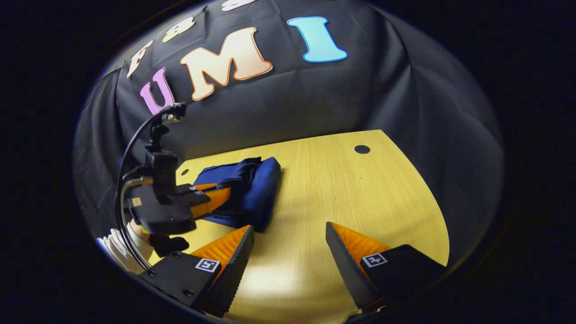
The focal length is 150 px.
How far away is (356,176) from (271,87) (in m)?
0.44

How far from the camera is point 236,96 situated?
47.0 centimetres

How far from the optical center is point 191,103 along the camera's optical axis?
1.536 feet

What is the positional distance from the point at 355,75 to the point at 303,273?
0.69 m

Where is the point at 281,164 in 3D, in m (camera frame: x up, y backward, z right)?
(0.005, -0.493, -0.025)

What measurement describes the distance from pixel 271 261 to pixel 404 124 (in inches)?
32.22

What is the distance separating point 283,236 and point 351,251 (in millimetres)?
227

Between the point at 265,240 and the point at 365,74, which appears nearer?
the point at 265,240

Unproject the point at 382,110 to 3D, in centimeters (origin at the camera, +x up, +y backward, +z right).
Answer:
(28.1, -50.4, 42.4)

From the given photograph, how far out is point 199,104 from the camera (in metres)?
0.48

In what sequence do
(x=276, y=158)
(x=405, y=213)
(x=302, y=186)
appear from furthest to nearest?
(x=276, y=158) > (x=302, y=186) > (x=405, y=213)

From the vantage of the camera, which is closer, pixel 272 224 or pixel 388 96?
pixel 272 224

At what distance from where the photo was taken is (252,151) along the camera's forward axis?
613mm

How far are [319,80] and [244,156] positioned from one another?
1.508ft

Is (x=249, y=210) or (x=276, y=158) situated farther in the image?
(x=276, y=158)

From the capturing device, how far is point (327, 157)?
1.530 feet

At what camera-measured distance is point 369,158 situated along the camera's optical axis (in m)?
0.41

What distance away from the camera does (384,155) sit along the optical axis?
396 mm

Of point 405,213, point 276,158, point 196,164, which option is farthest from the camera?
point 196,164

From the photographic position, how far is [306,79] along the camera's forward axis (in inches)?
16.80

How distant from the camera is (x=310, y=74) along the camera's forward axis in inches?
16.23

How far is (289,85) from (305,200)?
43.8 cm

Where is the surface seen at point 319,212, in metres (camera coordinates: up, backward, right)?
(-0.122, -0.310, 0.071)
